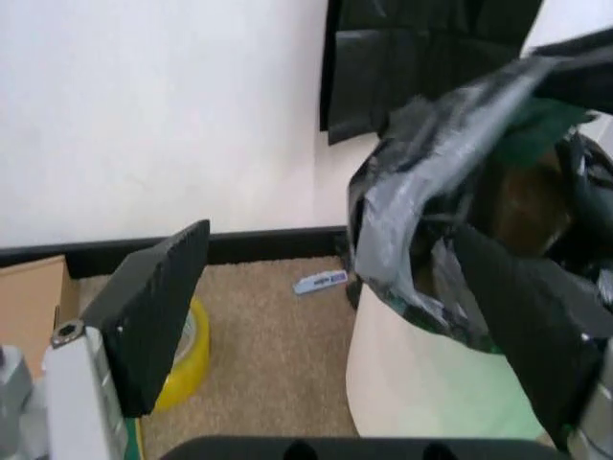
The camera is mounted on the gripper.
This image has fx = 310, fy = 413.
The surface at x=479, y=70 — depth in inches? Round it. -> 18in
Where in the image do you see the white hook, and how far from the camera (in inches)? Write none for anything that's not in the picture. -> none
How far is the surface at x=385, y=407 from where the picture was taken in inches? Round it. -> 14in
